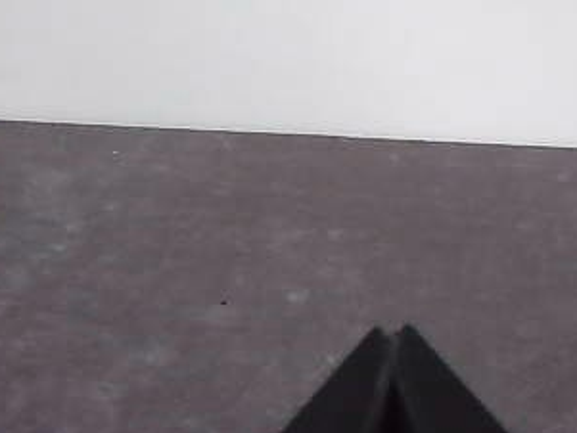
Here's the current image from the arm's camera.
What is the Euclidean distance between point (457, 200) and point (344, 50)?
1) 7 in
2) 3 in
1)
Guess how far point (300, 62) is from the lens.
1) 28 in
2) 119 in
3) 244 in
4) 58 in
1)
Depth reading at point (457, 200)?
1) 11 in
2) 25 in
3) 2 in
4) 5 in
2)
